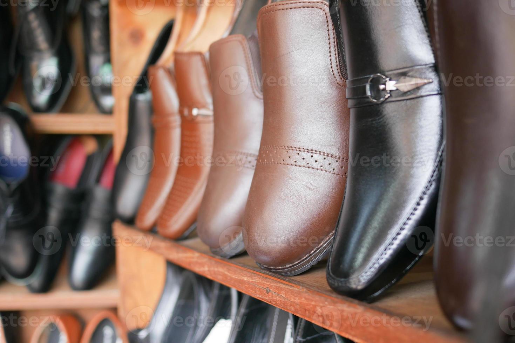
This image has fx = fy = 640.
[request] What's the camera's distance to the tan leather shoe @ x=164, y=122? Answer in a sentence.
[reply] I'd estimate 75.6 centimeters.
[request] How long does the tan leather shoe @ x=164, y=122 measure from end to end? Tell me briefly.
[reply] Maybe 26.4 centimeters.
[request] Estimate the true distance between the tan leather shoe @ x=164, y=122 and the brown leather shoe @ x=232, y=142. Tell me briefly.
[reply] Estimated: 16.8 centimeters.
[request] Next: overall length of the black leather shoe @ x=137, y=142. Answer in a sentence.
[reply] I make the black leather shoe @ x=137, y=142 about 25.8 centimeters.
